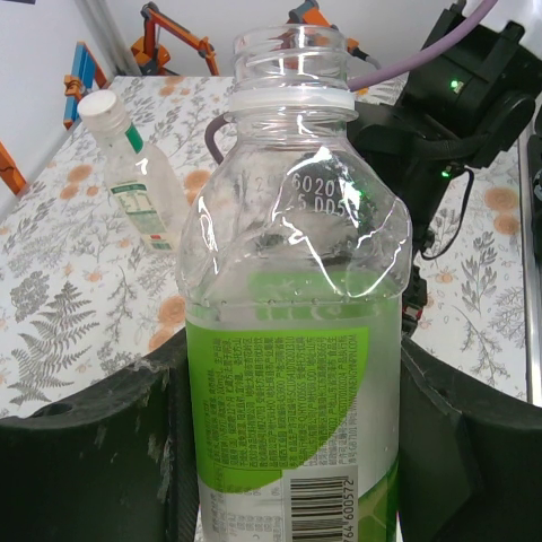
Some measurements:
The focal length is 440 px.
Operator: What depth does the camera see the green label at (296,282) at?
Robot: 9.1 cm
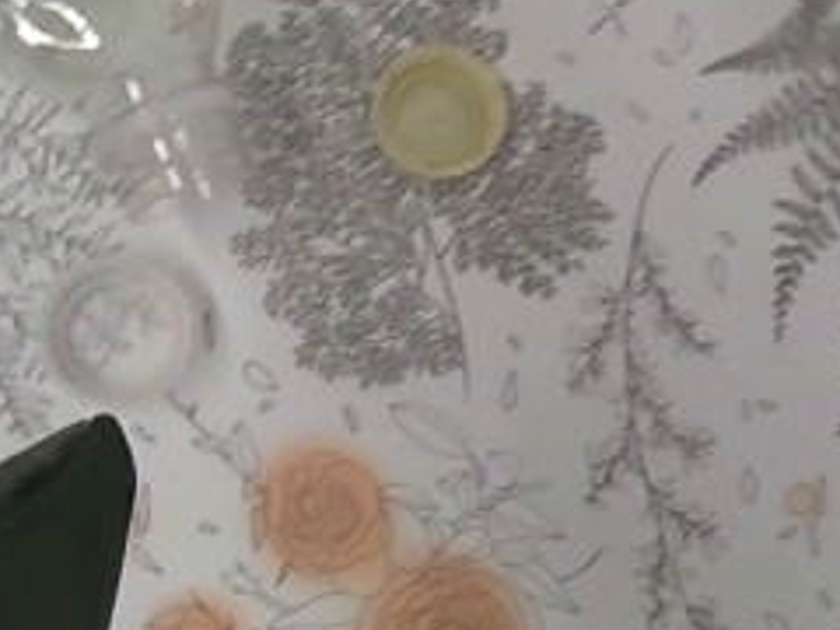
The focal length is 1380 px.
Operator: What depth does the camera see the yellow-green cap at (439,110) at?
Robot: 32.4 cm
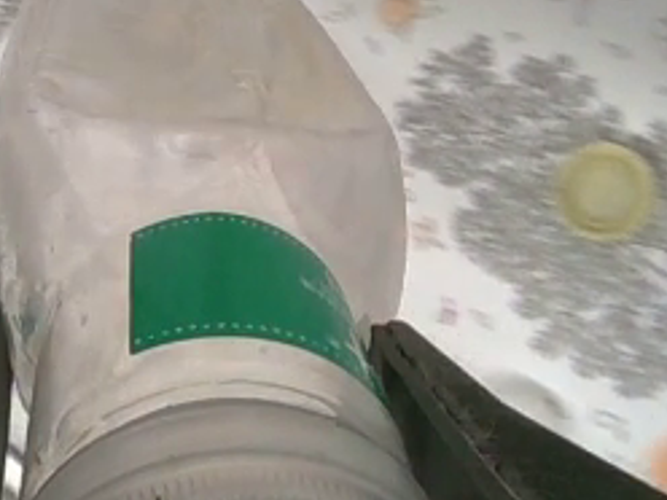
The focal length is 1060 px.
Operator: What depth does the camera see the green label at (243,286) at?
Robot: 11.4 cm
